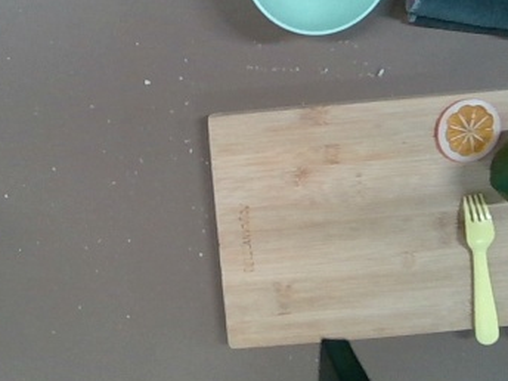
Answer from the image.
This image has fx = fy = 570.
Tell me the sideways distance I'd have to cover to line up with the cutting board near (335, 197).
Right by 14.5 cm.

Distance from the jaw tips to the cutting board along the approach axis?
36.3 cm.

